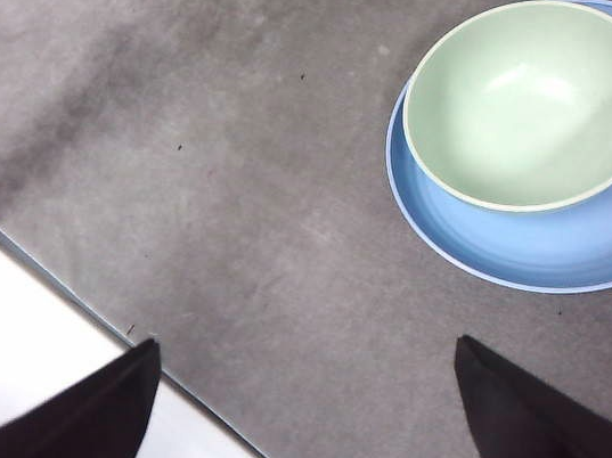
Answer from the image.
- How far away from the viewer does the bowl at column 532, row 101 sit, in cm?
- 35.8 centimetres
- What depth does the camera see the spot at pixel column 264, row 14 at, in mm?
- 469 millimetres
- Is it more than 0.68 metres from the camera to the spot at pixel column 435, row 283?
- no
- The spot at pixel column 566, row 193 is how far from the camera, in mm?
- 327 millimetres
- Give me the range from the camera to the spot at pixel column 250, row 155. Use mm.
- 425 millimetres
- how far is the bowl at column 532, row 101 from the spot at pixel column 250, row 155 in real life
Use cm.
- 21.6 centimetres
